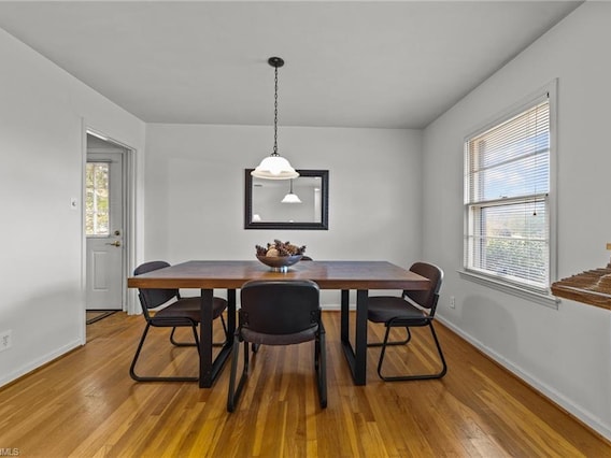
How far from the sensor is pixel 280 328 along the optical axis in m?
1.86

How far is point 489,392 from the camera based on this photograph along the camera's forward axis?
6.75 ft

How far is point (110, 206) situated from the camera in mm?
4107

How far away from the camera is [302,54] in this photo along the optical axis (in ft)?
7.79

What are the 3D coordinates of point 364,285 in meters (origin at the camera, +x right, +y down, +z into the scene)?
(0.39, 0.37, 1.98)

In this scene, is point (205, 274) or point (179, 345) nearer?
point (205, 274)

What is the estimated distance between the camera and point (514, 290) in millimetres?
2294

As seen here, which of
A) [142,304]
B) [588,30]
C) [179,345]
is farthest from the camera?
[179,345]

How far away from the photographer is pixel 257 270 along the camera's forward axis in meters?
2.41

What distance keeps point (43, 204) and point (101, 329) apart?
1.59 m

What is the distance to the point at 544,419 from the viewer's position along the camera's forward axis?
1.76 m

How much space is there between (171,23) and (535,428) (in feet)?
11.1

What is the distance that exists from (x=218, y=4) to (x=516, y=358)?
3.23 metres

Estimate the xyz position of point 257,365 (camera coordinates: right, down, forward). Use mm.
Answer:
(-396, 1139, 2545)

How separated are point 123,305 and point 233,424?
10.2 ft

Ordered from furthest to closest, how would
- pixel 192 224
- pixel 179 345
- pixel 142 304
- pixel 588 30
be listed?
pixel 192 224
pixel 179 345
pixel 142 304
pixel 588 30

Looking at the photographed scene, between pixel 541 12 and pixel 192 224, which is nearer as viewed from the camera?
pixel 541 12

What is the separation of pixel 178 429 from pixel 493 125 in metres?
3.26

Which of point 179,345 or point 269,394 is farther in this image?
point 179,345

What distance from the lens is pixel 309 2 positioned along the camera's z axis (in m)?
1.83

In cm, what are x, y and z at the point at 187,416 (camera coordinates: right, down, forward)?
(-71, 114, 186)

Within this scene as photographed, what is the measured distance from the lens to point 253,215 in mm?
4201

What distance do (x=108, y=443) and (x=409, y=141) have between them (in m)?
4.32
